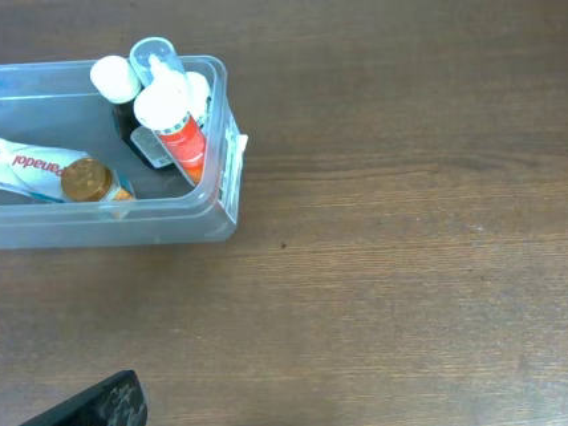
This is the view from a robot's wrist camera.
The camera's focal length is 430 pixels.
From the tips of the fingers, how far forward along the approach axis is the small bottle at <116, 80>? 0.27 m.
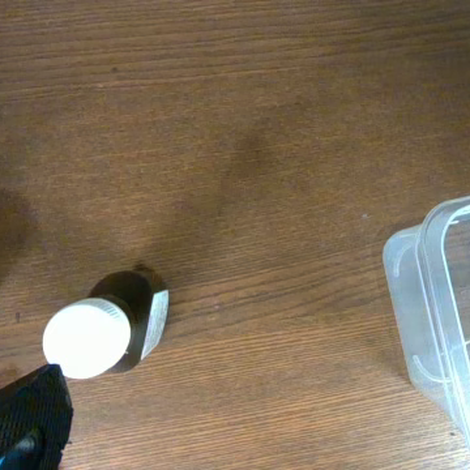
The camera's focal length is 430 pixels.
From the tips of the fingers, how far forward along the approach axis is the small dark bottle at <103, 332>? 0.06 m.
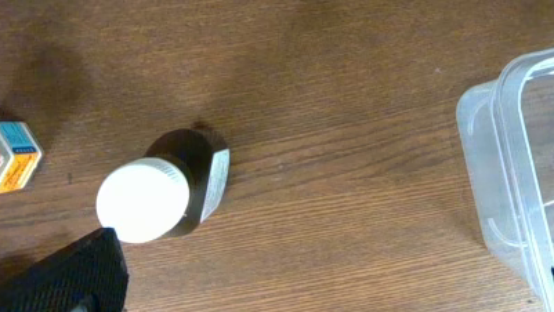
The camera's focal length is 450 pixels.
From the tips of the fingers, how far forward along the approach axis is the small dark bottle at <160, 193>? 0.06 m.
